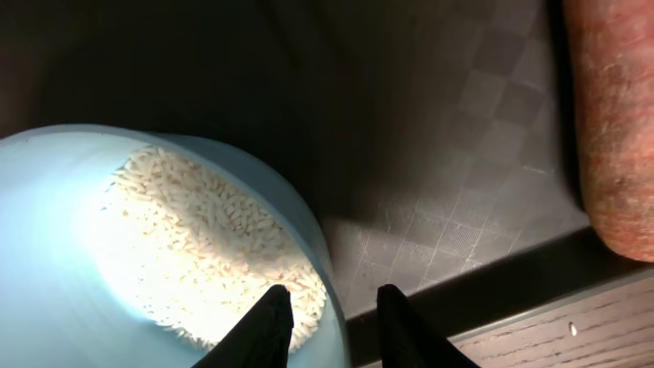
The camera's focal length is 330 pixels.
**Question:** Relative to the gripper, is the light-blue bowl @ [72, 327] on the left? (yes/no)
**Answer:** yes

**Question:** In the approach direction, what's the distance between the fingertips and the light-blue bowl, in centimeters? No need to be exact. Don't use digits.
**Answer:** one centimetre

